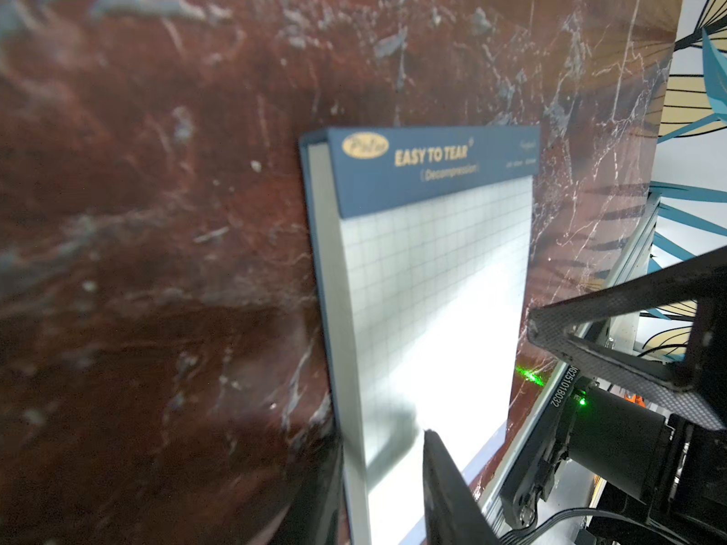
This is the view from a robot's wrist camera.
What distance separates point (580, 354) from the camera, in millimetres? 129
Work out which of point (689, 365) and point (229, 366) is closer to the camera. point (229, 366)
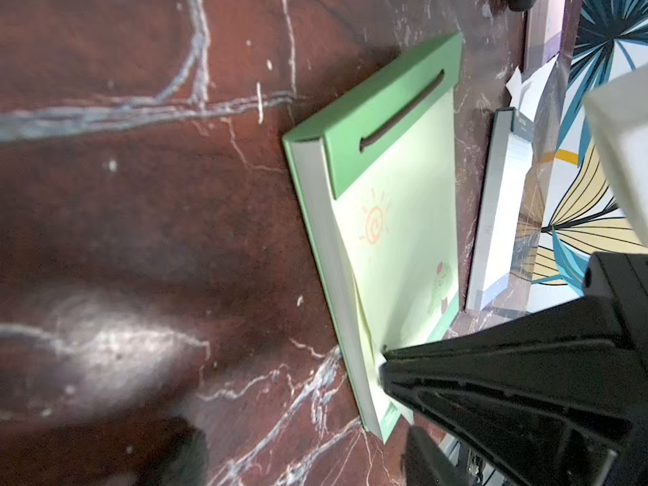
What distance separates point (504, 256) from the camera, in millimetres? 331
Work out which of point (332, 52) and point (544, 198) is closer to the camera. point (332, 52)
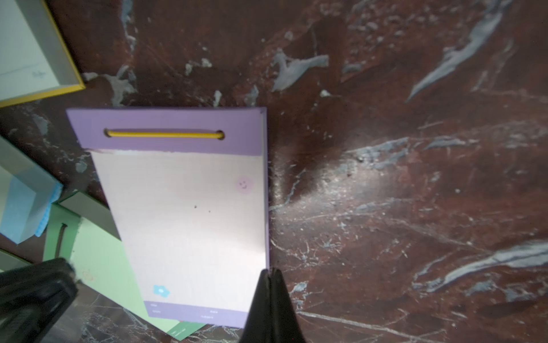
What distance separates point (215, 103) from the camera, in millimetres? 98
Work out which of point (79, 311) and point (149, 40) is closer to the camera. point (149, 40)
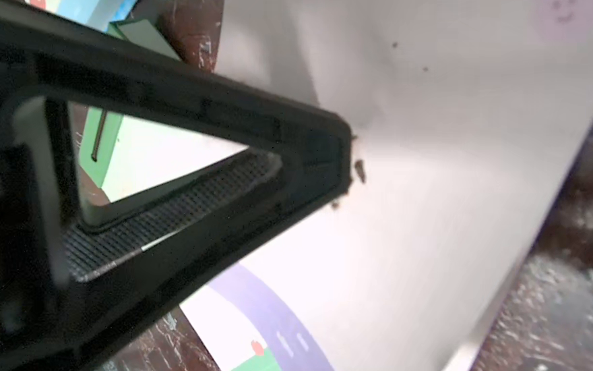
What distance separates point (453, 7) from the camera, in millimetres? 103
Work out which of point (164, 10) and point (532, 343) is closer to the camera. point (532, 343)
